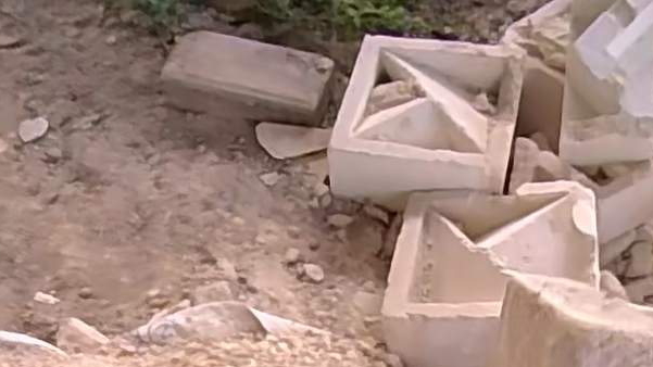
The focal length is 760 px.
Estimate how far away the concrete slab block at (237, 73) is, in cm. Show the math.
Edges: (164, 63), (328, 93)
Real size ≈ 22.1 cm
Size in pixels = √((328 - 164)² + (93 - 63)²) = 167 px
Depth = focal length · real size / size in pixels = 760 · 22.1 / 167 = 100.6 cm
